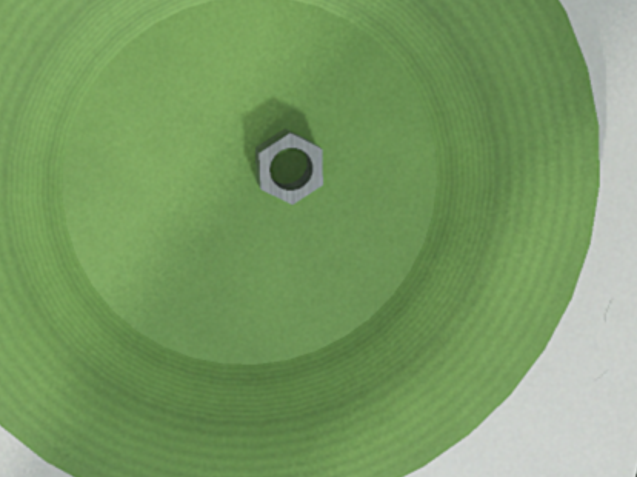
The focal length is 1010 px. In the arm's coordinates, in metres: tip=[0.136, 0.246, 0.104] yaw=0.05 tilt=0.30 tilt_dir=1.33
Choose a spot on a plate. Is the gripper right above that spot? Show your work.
Plate: pixel (154, 210)
Going straight down, the gripper lands at: (219, 237)
Error right in the image ~ -0.014 m
Error up in the image ~ 0.007 m
Image right, in the arm's axes = (cos(yaw), sin(yaw)) = (cos(0.05), sin(0.05)) = (0.999, 0.050)
Image up, in the arm's axes = (-sin(yaw), cos(yaw)) = (-0.050, 0.999)
Move = error right * image right + error up * image up = -0.014 * (0.999, 0.050) + 0.007 * (-0.050, 0.999) = (-0.014, 0.006) m
Target = tip + move = (0.136, 0.246) + (-0.014, 0.006) = (0.122, 0.252) m
Length of the move = sqrt((-0.014)**2 + 0.006**2) = 0.015 m
Lined up (within 0.02 m)? 0.015 < 0.02, so yes
